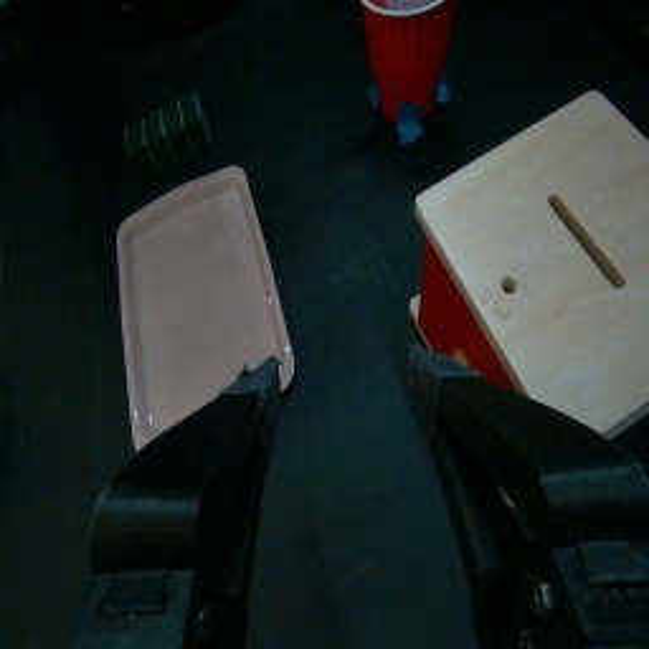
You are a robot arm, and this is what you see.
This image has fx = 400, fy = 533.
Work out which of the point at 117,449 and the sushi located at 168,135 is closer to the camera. The point at 117,449
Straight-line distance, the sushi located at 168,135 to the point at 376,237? 25.0 cm
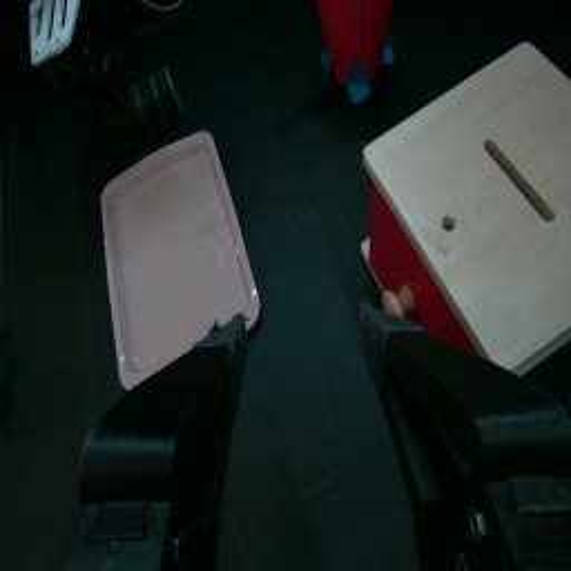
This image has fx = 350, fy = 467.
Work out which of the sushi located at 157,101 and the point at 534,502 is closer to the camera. The point at 534,502
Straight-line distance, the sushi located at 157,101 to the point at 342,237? 27.2 cm
